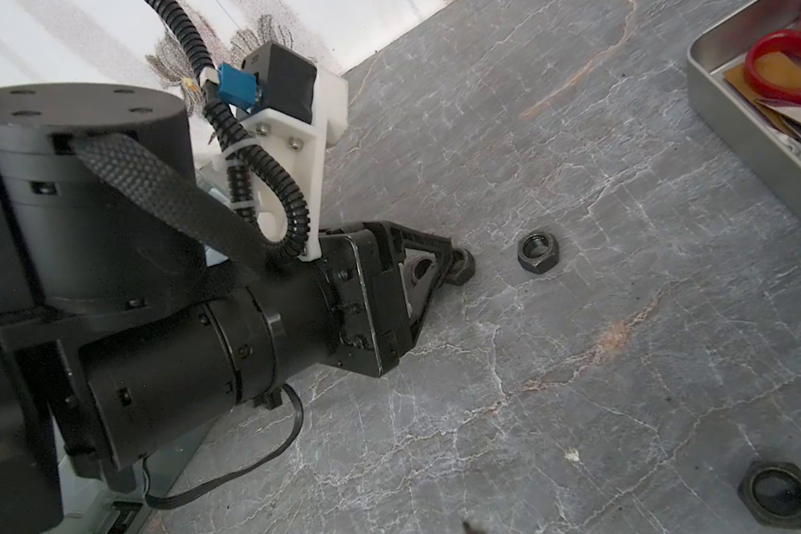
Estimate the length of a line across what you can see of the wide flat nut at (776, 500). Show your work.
True size ≈ 2.3 cm
Opposite edges: (762, 524), (797, 466)
Size in the image = √((797 - 762)² + (524 - 466)²) = 68 px
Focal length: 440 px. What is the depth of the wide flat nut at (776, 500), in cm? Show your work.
Distance from the camera = focal length × true size / size in the image = 440 × 2.3 / 68 = 14.9 cm
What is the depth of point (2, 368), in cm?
12.3
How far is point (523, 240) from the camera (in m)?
0.26
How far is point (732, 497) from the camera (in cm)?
17.5
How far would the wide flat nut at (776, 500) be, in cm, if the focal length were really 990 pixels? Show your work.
Distance from the camera = focal length × true size / size in the image = 990 × 2.3 / 68 = 33.5 cm
